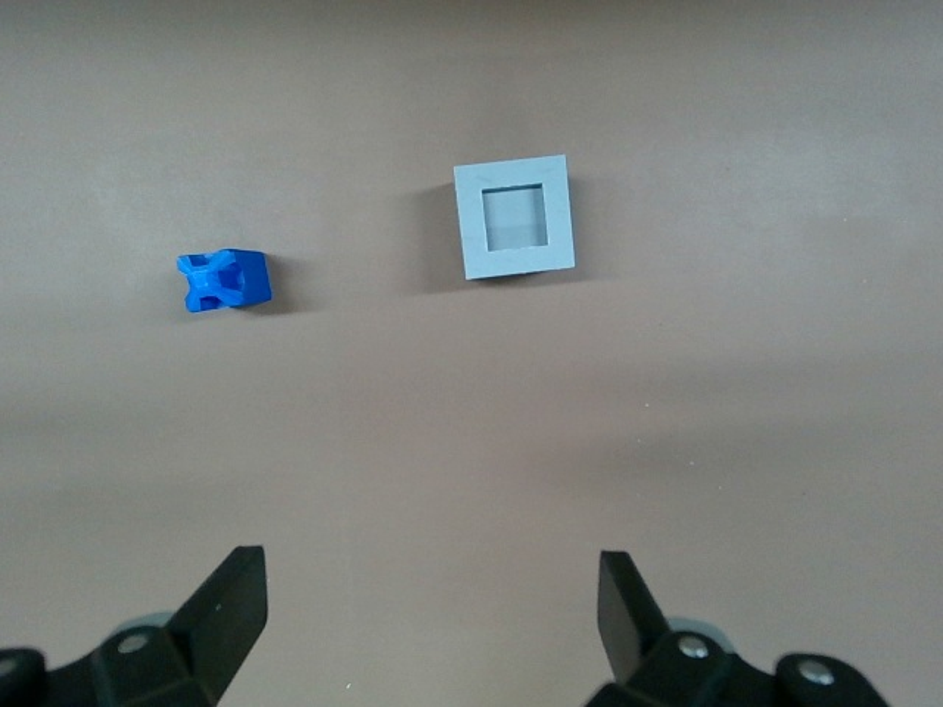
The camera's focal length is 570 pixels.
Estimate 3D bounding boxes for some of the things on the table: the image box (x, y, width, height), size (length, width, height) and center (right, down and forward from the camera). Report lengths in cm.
1. blue plastic block: [177, 249, 96, 63], [5.6, 4.5, 8.4], [-20.5, -6.3, 48.6] cm

